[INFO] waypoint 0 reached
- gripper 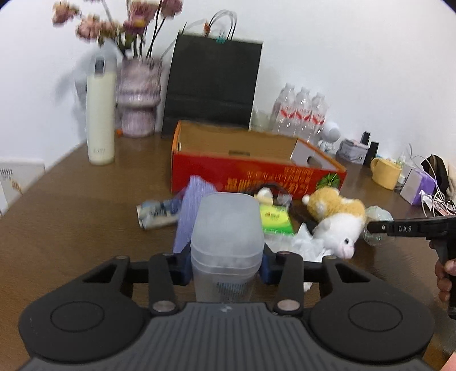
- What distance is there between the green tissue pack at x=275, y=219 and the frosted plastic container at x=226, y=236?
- roughly 18.6 cm
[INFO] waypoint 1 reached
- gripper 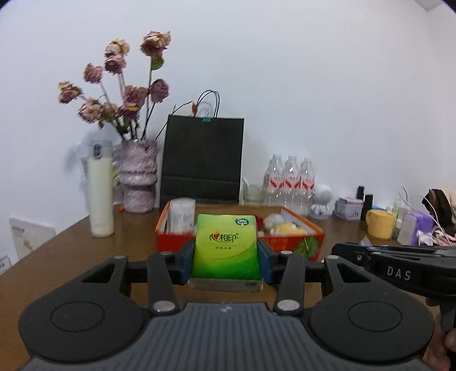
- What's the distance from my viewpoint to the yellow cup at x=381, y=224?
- roughly 54.8 cm
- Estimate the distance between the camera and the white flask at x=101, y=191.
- roughly 42.7 cm
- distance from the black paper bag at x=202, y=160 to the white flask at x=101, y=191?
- roughly 32.6 cm
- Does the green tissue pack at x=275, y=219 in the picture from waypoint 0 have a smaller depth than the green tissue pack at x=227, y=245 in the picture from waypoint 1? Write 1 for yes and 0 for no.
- 0
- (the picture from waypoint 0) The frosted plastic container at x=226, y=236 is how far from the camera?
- roughly 10.7 cm
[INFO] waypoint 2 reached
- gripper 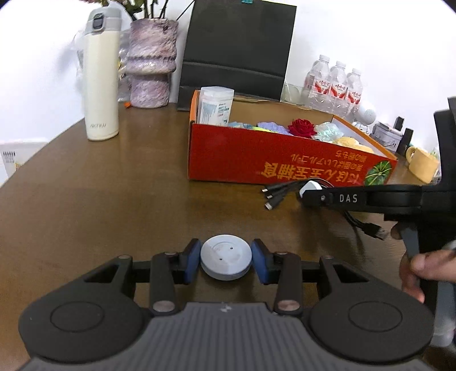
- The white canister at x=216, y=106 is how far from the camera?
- roughly 34.7 cm
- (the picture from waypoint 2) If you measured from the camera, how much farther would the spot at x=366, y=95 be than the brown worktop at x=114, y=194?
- roughly 36.6 cm
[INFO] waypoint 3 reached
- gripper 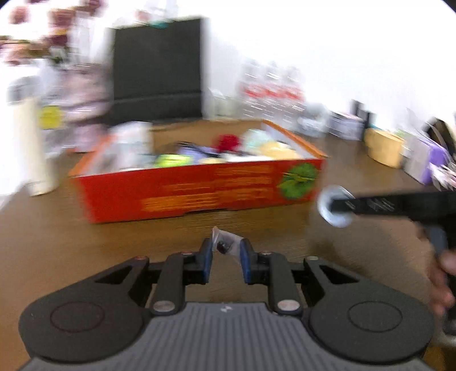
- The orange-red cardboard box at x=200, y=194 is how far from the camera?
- roughly 25.0 cm
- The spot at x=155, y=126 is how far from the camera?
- roughly 40.8 cm
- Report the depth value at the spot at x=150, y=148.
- roughly 41.9 cm
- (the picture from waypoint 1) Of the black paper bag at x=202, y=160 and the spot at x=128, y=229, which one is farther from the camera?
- the black paper bag at x=202, y=160
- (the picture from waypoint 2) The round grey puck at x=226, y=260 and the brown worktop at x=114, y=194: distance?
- roughly 14.7 cm
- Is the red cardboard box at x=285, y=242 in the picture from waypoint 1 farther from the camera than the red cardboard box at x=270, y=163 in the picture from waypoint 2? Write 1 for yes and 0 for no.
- 1
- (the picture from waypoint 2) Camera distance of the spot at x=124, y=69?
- roughly 46.4 cm
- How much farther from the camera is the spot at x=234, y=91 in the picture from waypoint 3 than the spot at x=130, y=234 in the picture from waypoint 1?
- 10.6 cm
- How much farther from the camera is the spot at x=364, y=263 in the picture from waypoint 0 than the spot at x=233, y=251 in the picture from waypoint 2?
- 9.6 cm
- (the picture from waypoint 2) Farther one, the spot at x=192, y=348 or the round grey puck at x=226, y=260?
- the round grey puck at x=226, y=260
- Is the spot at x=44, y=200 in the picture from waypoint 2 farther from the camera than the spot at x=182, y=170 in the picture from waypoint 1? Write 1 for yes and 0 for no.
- 0
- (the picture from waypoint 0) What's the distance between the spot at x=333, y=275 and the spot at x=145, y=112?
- roughly 62.4 cm
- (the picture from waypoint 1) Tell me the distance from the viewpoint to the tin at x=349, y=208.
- roughly 76.0 cm
